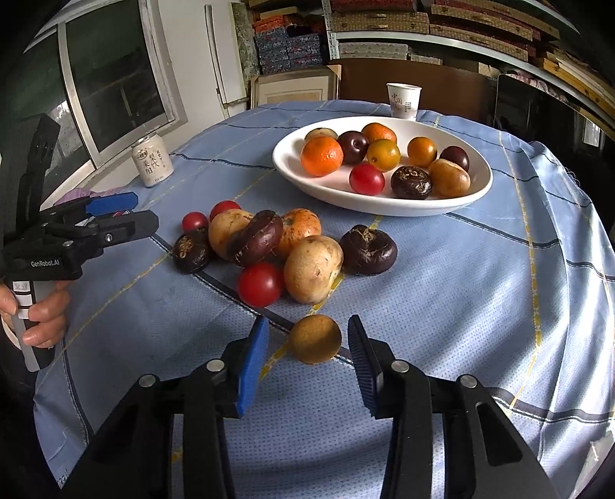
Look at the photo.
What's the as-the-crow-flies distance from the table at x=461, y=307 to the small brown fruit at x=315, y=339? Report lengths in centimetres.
The real-world distance between the table at x=461, y=307 and the small brown fruit at x=315, y=339 is approximately 10.3 centimetres.
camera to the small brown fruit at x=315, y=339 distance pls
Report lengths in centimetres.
Measured from the camera, the small brown fruit at x=315, y=339 is 11.7 centimetres away.
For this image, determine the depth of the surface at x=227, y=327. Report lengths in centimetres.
The camera is separated from the surface at x=227, y=327 by 14.9 centimetres.
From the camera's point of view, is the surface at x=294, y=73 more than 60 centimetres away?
Yes.
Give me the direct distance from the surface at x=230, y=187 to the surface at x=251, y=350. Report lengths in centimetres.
A straight line from the surface at x=230, y=187 to the surface at x=251, y=350 would be 24.6 centimetres long.
